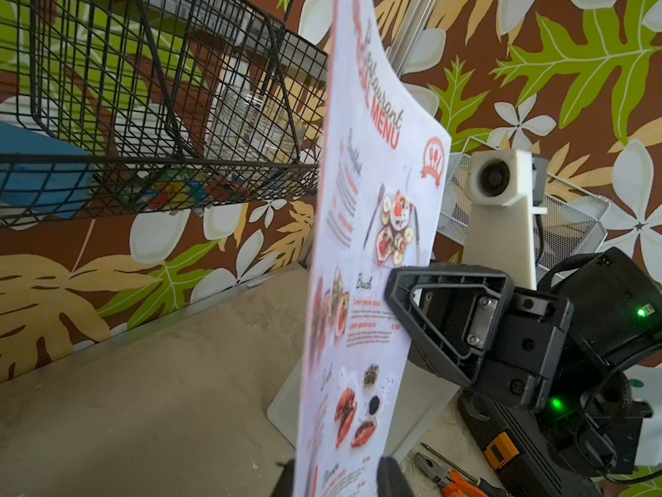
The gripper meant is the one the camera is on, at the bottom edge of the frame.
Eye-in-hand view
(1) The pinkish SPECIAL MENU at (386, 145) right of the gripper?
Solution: yes
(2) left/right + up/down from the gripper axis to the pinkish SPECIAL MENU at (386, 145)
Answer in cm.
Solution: 1.7 cm to the right, 7.0 cm up.
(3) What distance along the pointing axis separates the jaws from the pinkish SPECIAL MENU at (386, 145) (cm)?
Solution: Approx. 8.3 cm.
